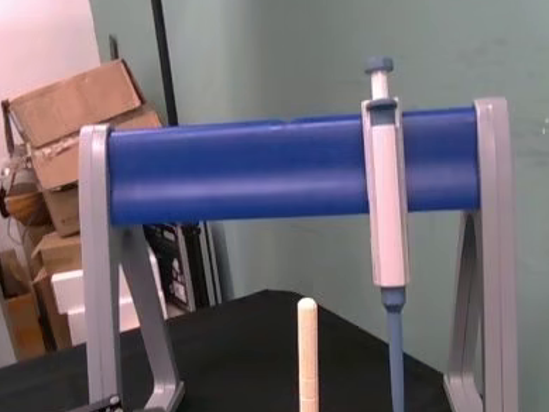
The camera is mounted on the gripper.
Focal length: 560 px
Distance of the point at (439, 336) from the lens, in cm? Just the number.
94.2
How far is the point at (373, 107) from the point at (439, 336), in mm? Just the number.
691
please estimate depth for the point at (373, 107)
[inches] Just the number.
13.9
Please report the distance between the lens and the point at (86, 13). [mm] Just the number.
2429
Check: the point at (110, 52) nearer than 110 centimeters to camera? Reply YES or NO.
NO
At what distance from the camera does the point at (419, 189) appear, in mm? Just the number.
375
